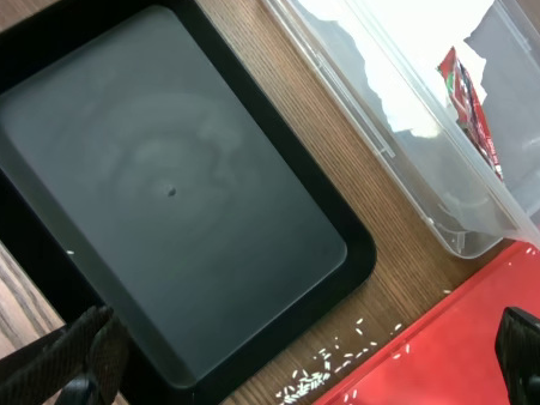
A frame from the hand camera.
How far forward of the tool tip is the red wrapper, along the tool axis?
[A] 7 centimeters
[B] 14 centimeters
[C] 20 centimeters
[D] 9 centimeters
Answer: [C]
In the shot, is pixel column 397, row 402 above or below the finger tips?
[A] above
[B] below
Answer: [B]
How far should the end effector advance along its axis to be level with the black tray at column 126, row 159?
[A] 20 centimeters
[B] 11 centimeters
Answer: [A]
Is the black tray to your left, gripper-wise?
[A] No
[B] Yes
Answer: [B]
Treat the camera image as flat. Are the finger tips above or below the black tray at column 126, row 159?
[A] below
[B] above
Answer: [A]
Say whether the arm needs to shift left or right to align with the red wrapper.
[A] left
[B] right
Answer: [B]
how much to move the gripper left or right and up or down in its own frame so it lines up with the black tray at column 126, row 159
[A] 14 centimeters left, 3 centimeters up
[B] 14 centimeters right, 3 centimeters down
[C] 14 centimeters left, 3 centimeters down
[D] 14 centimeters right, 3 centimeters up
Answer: [C]
